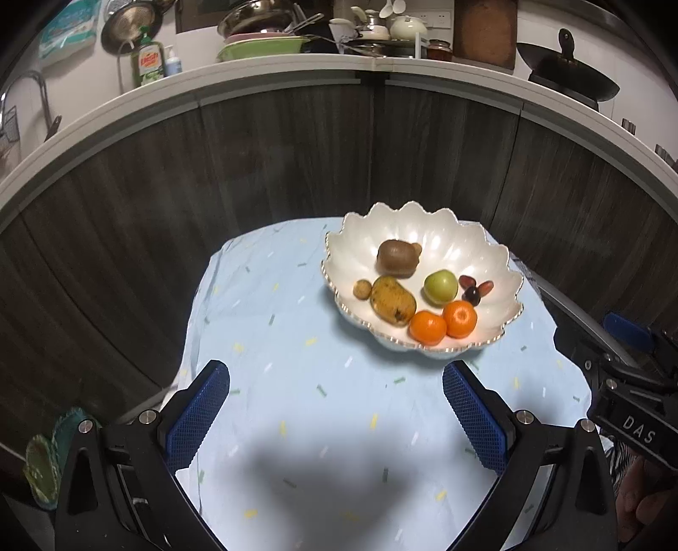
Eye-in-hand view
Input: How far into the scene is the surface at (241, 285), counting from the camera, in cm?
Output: The depth is 38 cm.
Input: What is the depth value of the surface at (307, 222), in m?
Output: That's 0.50 m.
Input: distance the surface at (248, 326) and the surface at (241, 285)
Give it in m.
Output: Just about 0.08 m.
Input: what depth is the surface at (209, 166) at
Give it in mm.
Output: The surface at (209, 166) sits about 417 mm away.
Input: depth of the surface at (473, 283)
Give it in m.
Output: The camera is 0.35 m from the surface at (473, 283).
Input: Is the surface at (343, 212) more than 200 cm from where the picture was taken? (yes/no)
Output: no
